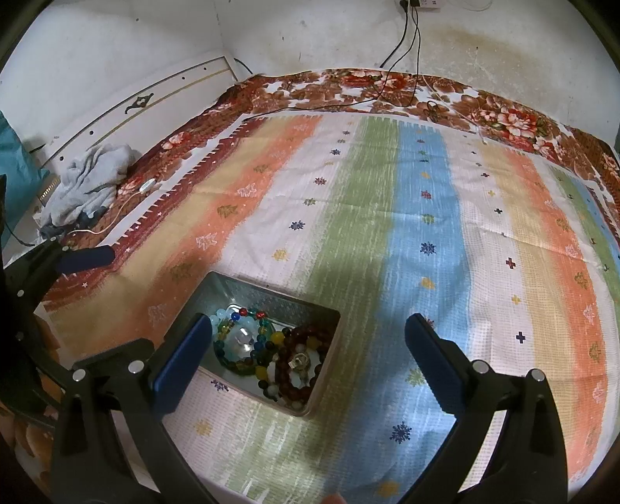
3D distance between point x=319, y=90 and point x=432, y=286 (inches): 33.7
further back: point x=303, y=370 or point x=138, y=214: point x=138, y=214
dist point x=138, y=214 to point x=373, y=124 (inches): 24.7
